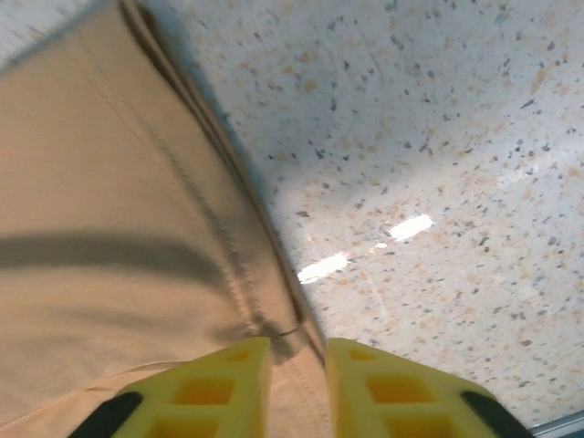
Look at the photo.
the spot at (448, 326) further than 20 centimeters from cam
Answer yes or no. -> No.
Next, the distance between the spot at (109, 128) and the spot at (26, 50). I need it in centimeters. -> Approx. 3.3 centimeters.
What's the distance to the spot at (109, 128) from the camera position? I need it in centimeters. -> Approx. 12.0 centimeters.
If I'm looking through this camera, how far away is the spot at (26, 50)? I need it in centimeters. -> Approx. 11.2 centimeters.
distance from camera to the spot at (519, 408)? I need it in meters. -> Approx. 0.168 meters.
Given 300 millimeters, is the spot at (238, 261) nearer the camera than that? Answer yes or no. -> Yes.
